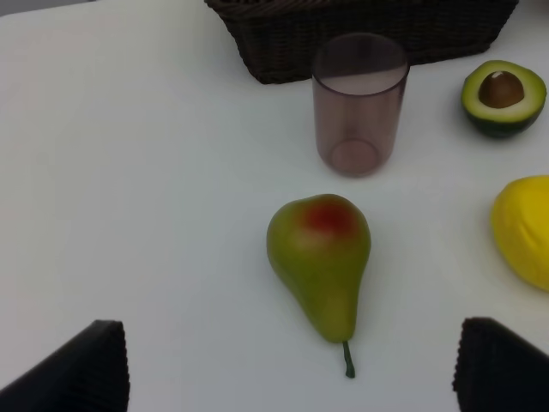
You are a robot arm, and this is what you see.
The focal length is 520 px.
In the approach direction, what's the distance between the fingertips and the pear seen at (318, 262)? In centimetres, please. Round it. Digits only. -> 19
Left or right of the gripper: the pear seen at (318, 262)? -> right
